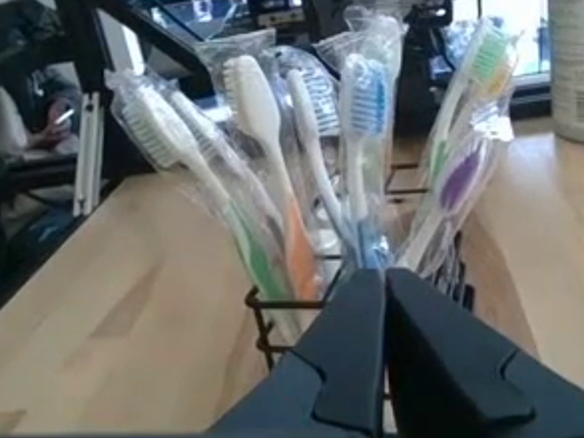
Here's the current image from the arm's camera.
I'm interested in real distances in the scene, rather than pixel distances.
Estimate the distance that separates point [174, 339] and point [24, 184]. 50.8 centimetres
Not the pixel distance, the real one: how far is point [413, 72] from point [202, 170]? 50.5 centimetres
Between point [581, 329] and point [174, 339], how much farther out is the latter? 7.3 centimetres
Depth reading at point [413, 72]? 70.6 centimetres
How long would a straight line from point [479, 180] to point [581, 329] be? 19.0 centimetres
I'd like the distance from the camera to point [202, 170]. 25.4 centimetres
